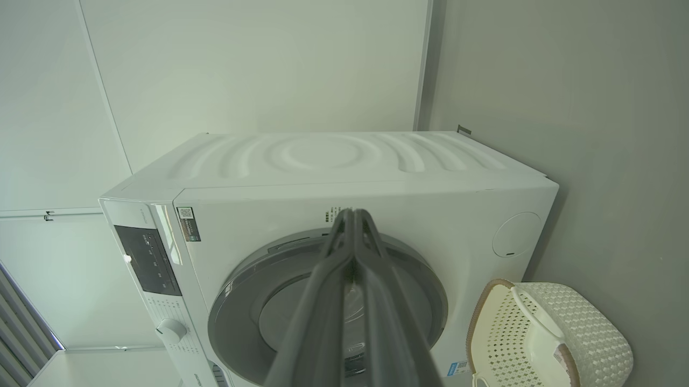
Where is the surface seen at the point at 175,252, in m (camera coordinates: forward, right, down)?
(0.412, -0.259, 0.057)

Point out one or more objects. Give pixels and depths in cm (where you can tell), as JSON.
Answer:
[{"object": "wall", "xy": [592, 107], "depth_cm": 38.1}, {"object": "door", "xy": [241, 306]}]

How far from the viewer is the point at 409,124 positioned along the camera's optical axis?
1064 mm

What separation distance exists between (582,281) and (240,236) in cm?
53.1

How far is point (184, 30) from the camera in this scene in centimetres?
84.2

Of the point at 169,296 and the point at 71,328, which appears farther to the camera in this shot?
the point at 71,328

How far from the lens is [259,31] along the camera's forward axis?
2.874 feet

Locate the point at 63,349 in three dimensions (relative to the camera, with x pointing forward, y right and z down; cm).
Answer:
(129.9, -142.9, 67.8)

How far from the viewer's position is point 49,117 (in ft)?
2.87

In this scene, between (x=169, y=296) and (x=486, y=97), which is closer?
(x=169, y=296)

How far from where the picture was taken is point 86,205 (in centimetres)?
101.5

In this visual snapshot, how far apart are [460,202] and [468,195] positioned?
0.66 inches

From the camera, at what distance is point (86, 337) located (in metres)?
1.28

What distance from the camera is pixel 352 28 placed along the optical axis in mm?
916

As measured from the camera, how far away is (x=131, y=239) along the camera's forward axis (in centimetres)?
40.2

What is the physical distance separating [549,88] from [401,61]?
639 mm

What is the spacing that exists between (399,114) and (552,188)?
2.336 feet

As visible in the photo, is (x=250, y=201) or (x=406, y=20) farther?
(x=406, y=20)
